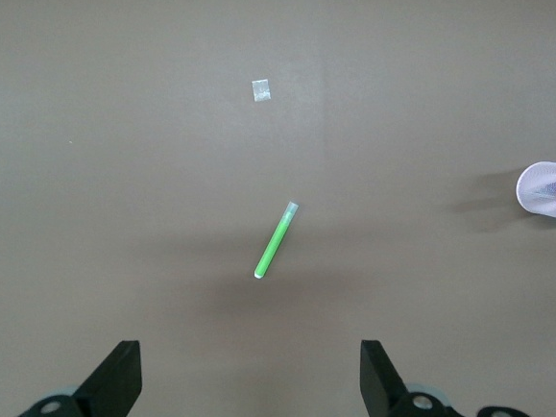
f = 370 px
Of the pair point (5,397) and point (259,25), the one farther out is point (5,397).
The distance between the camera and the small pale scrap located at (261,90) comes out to 55.4 centimeters.
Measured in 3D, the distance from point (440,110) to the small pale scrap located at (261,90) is 27.0 centimeters.
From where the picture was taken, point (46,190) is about 57.5 centimeters away.
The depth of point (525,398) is 63.0 centimeters.
